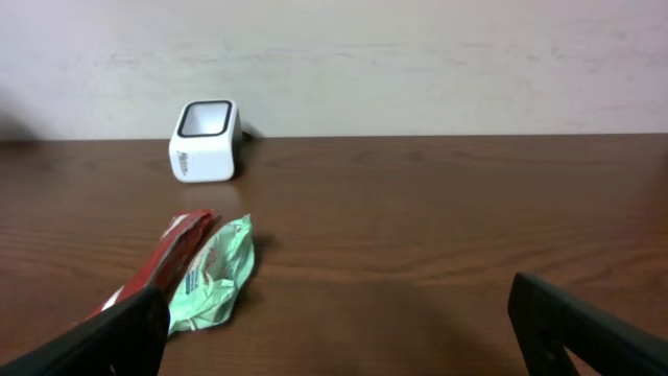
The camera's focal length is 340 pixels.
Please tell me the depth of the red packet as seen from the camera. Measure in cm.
31.3

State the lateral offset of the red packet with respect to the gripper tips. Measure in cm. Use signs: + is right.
-15.2

